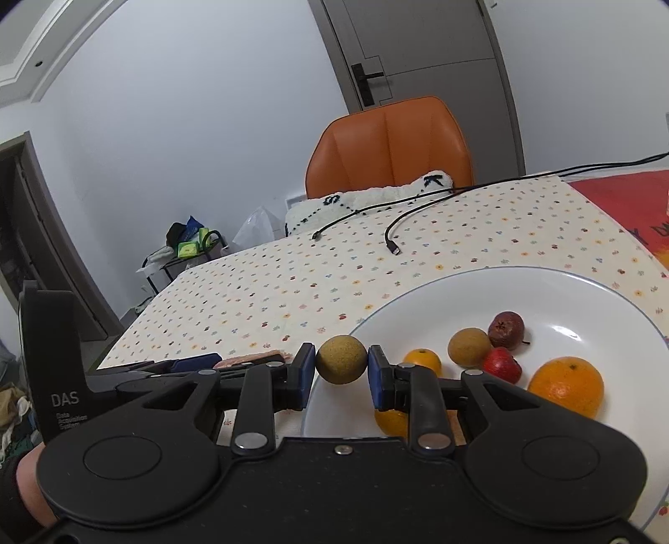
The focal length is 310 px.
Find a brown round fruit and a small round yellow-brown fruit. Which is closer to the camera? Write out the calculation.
Brown round fruit: at (468, 346), depth: about 17.1 cm
Small round yellow-brown fruit: at (341, 358), depth: about 12.6 cm
Comparison: 12.6 < 17.1
Closer to the camera: small round yellow-brown fruit
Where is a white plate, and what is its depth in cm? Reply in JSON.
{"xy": [586, 293], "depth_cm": 15.5}
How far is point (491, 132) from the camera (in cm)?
141.7
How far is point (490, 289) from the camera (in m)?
0.201
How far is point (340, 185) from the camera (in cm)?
85.9
